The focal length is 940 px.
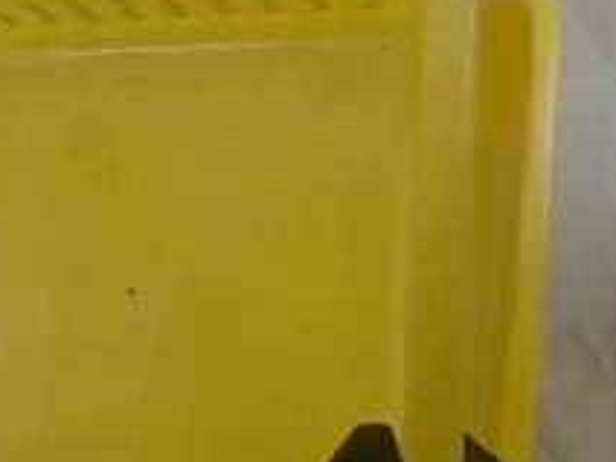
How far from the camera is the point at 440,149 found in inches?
3.37

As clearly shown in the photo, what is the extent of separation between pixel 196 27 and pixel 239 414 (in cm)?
6.9

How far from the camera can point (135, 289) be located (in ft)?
0.57

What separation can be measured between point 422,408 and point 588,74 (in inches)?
5.17

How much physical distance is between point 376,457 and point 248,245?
0.08m

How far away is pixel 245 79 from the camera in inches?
6.69

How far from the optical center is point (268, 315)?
0.542 ft

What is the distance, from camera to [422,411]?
84 millimetres

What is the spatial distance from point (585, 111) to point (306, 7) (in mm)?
68

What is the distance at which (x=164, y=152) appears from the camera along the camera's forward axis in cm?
17.3

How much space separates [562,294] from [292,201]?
63 millimetres

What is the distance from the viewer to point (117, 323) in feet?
0.57

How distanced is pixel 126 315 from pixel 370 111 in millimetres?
58

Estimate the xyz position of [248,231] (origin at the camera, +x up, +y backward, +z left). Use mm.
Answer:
(0, -167, 11)

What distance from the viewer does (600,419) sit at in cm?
18.7

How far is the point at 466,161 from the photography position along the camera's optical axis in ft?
0.28

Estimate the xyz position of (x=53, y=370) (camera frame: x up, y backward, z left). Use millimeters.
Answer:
(-27, -176, 48)

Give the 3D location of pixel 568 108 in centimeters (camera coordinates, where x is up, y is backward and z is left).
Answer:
(2.5, -19.6, -5.3)
